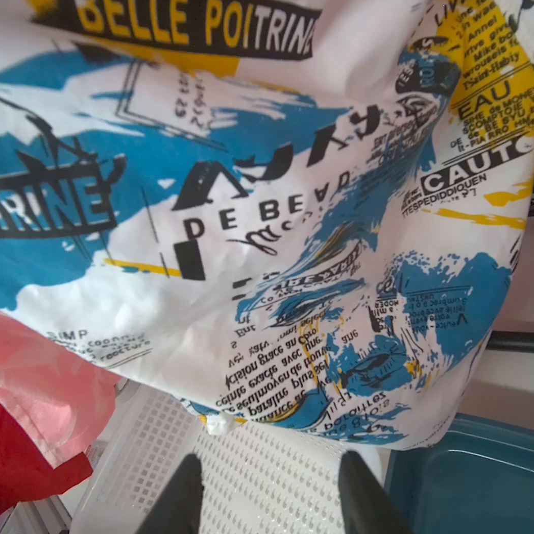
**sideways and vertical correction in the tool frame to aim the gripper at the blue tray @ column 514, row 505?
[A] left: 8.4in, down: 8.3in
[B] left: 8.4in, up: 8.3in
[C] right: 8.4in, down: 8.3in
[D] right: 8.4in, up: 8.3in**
[C]

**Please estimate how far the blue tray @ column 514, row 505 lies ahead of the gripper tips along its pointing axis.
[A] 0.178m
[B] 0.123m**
[B]

